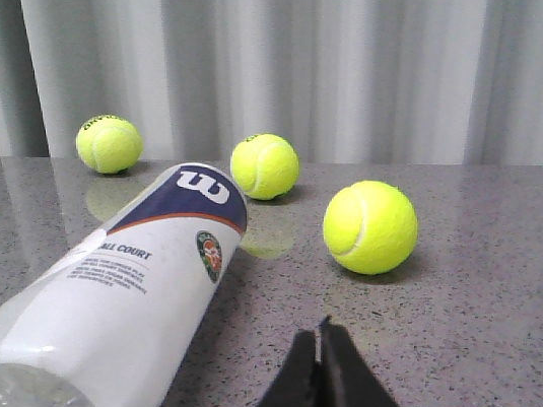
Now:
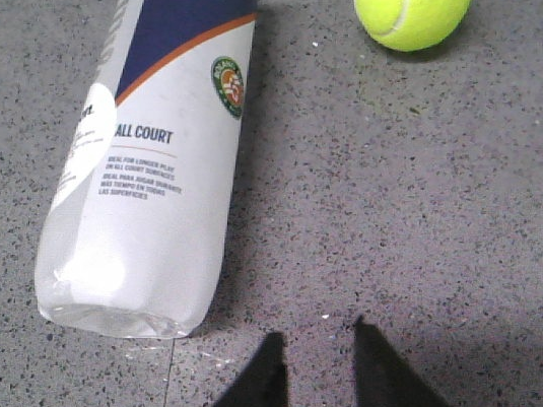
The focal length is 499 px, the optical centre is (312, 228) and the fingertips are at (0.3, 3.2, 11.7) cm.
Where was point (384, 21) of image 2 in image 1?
[346, 239]
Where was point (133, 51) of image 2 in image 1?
[134, 211]
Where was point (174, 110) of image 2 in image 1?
[158, 243]
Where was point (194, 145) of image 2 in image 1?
[167, 269]
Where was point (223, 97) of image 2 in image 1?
[203, 255]
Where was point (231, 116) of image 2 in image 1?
[207, 273]
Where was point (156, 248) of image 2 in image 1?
[106, 321]
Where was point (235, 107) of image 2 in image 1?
[211, 269]
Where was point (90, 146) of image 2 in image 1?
[72, 256]
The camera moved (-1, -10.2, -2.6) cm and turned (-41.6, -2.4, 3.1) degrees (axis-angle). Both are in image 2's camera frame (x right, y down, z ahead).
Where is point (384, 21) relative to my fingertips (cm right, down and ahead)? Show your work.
In image 1: (346, 239)
Lens distortion: small
Corrected for the turn = (346, 239) rotated by (41.6, 2.4, -3.1) degrees = (371, -200)
Shift in y = -200 - 21 = -221 px
Pixels from centre = -200 - 228 = -428 px
Depth = (focal length * move down - pixels from centre * move ahead) / shift = (499 * (-10.2) - (-428) * (-2.6)) / (-221) = (-5089.8 - 1112.8) / (-221) = -6202.6 / (-221) = 28.1 cm
Right of the camera = (x - centre x) * depth / focal length = (384 - 312) * 28.1 / 499 = 4.1 cm
Down from the camera = (y - centre y) * depth / focal length = (21 - 228) * 28.1 / 499 = -11.7 cm
From the fingertips = (right, down, depth) - fingertips = (4.1, -11.7, 28.1) - (0.3, 3.2, 11.7) = (3.8, -14.9, 16.4) cm
Would the fingertips close on that exact spot? no
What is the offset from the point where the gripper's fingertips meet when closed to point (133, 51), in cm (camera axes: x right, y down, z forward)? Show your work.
In image 1: (134, 211)
Lens distortion: small
Corrected for the turn = (134, 211) rotated by (41.6, 2.4, -3.1) degrees = (85, -226)
Shift in y = -226 - 51 = -277 px
Pixels from centre = -226 - 228 = -454 px
Depth = (focal length * move down - pixels from centre * move ahead) / shift = (499 * (-10.2) - (-454) * (-2.6)) / (-277) = (-5089.8 - 1180.4) / (-277) = -6270.2 / (-277) = 22.6 cm
Right of the camera = (x - centre x) * depth / focal length = (133 - 312) * 22.6 / 499 = -8.1 cm
Down from the camera = (y - centre y) * depth / focal length = (51 - 228) * 22.6 / 499 = -8.0 cm
From the fingertips = (right, down, depth) - fingertips = (-8.1, -8.0, 22.6) - (0.3, 3.2, 11.7) = (-8.4, -11.2, 10.9) cm
Would the fingertips close on that exact spot? no
